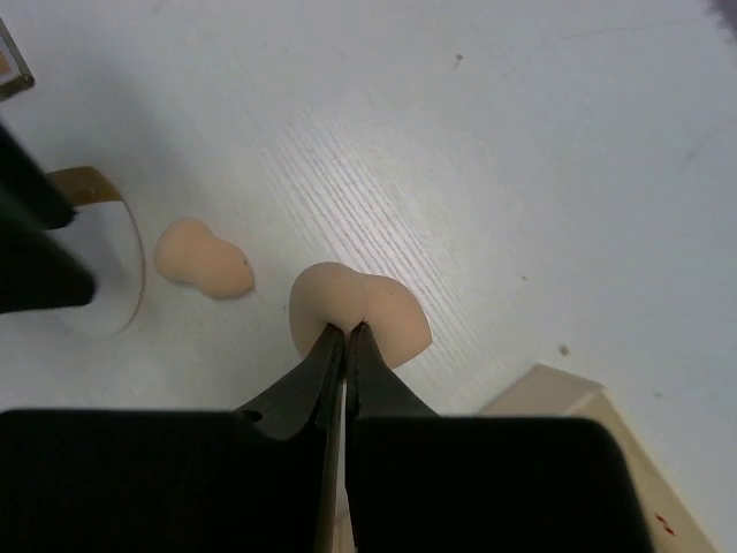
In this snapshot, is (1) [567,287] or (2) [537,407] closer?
(2) [537,407]

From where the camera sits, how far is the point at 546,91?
300mm

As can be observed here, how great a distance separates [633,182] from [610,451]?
1.069 feet

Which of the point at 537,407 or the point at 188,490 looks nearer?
the point at 188,490

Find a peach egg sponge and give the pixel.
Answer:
(358,315)

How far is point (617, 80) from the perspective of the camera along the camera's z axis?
0.995 feet

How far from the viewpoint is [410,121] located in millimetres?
293

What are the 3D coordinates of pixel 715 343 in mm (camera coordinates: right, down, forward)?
(239, 42, 307)

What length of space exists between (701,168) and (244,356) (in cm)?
33.3

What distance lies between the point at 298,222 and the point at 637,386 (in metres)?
0.251

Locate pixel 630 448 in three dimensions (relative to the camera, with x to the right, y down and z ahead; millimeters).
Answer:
(139, 88, 237)

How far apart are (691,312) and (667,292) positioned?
0.074 feet

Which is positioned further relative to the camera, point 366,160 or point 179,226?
point 366,160

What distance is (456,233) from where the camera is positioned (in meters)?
0.295

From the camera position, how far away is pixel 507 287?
0.297 m

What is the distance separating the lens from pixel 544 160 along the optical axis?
0.299m

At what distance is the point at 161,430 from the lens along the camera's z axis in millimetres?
33

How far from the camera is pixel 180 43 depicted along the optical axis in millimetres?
283
